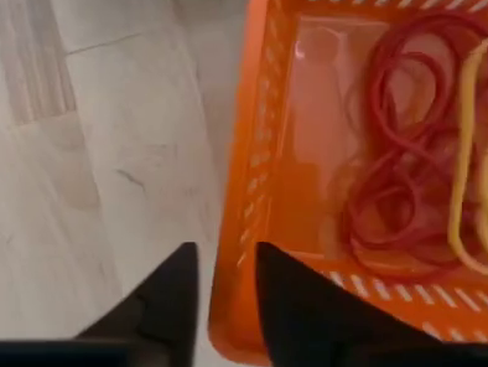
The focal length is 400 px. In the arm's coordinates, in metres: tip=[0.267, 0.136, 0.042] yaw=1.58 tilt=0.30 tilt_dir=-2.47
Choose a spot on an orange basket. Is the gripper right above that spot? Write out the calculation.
Orange basket: at (470, 306)
Where the gripper would land: (225, 257)
Offset right in the image ≈ 0.077 m
Offset up in the image ≈ -0.022 m
Image right, in the arm's axes = (cos(yaw), sin(yaw)) = (cos(1.58), sin(1.58)) = (-0.009, 1.000)
Image up, in the arm's axes = (-sin(yaw), cos(yaw)) = (-1.000, -0.009)
Move = offset right × image right + offset up × image up = 0.077 × (-0.009, 1.000) + (-0.022) × (-1.000, -0.009) = (0.021, 0.077) m
Target = tip + move = (0.267, 0.136) + (0.021, 0.077) = (0.288, 0.213) m
Distance to move = √(0.021² + 0.077²) = 0.080 m
Lined up (within 0.02 m)? 0.080 ≥ 0.02, so no
